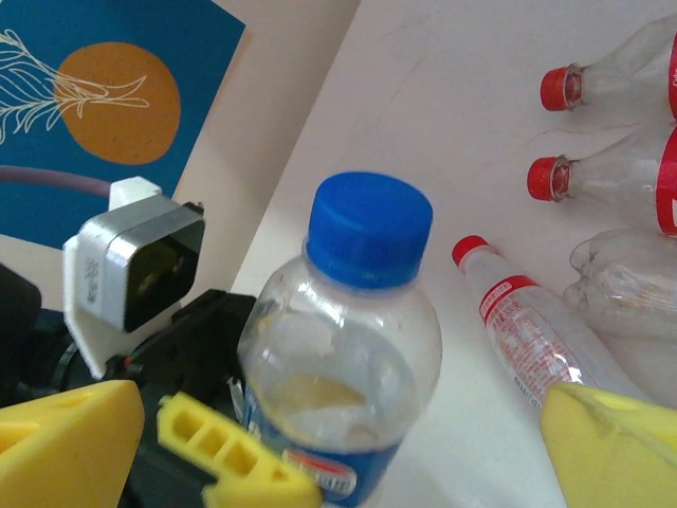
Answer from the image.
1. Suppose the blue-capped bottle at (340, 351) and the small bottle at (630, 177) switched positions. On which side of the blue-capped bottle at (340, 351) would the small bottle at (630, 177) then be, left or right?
left
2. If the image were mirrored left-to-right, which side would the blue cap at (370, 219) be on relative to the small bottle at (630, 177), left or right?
right
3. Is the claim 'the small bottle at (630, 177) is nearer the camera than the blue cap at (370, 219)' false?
yes
